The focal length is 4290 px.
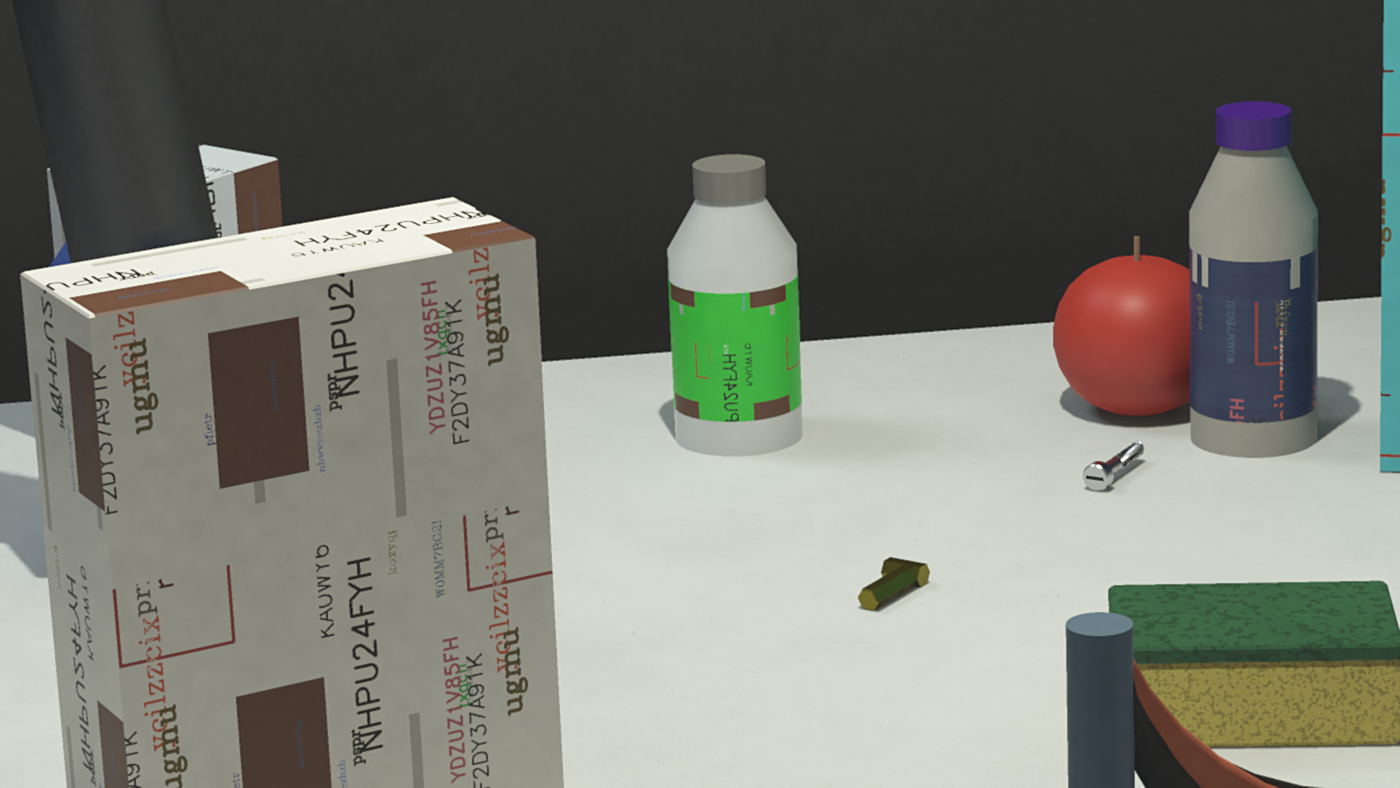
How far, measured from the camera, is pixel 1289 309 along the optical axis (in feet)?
5.678

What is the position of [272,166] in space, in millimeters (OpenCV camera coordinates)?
(-177, -94, 1778)

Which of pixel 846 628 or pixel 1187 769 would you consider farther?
pixel 846 628

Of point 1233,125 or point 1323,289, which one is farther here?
point 1323,289

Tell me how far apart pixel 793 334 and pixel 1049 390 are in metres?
0.133

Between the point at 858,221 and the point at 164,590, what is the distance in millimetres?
767

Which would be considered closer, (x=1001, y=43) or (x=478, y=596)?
(x=478, y=596)

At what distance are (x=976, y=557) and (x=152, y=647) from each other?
1.403ft

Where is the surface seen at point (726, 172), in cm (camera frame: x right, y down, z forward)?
(1.1, -9.0, 175.1)

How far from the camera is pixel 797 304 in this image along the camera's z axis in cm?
177.7

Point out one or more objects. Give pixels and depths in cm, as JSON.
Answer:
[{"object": "bottle", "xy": [1253, 292], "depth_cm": 172.6}, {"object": "bolt", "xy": [1105, 471], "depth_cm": 171.0}]

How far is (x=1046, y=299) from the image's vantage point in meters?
2.056

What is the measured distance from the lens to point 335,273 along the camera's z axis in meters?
1.317

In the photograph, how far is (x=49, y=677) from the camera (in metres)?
1.563

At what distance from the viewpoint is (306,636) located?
1344 mm

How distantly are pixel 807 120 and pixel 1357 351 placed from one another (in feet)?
0.964

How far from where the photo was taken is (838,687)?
1522 millimetres

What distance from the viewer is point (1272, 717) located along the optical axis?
1.450 m
